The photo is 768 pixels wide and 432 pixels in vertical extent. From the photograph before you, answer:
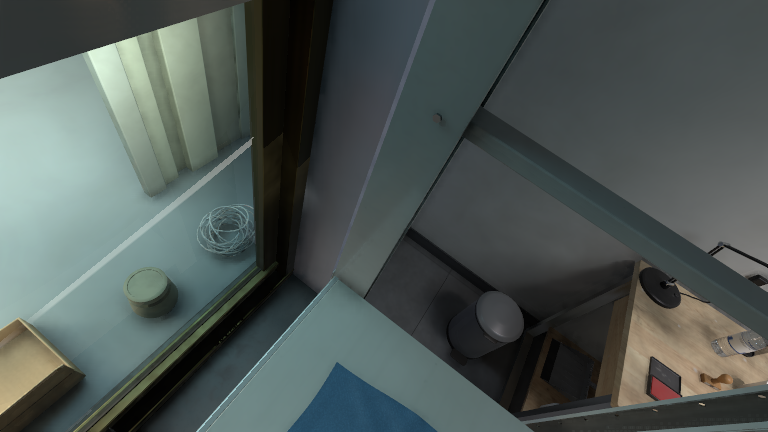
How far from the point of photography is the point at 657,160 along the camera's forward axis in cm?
122.4

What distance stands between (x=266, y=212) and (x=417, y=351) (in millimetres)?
406

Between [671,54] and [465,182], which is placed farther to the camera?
[465,182]

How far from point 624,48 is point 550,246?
0.901 metres

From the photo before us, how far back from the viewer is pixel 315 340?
453 mm

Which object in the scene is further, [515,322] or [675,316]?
[515,322]

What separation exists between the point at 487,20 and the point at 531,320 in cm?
218.2

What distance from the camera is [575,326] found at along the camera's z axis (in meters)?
1.934

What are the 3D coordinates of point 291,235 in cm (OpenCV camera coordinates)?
(-21.1, 4.5, 81.0)

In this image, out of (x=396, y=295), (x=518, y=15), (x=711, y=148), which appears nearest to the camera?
(x=518, y=15)

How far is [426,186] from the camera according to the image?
0.990 feet

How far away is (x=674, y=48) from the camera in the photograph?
102.5 centimetres

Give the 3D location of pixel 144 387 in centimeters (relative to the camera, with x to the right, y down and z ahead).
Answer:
(-48.4, 34.7, 71.7)

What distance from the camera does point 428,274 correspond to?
2.140 metres

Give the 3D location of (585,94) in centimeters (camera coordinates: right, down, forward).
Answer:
(69.4, -41.9, 122.2)

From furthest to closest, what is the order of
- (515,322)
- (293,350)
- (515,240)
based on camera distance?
(515,240)
(515,322)
(293,350)

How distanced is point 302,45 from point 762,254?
5.400 feet

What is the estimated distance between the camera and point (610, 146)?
128.0 cm

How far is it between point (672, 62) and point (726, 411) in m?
1.104

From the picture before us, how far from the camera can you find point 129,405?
698mm

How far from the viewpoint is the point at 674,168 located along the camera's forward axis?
47.66 inches

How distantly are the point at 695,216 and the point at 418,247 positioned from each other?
133.0cm

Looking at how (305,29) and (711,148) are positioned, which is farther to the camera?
(711,148)
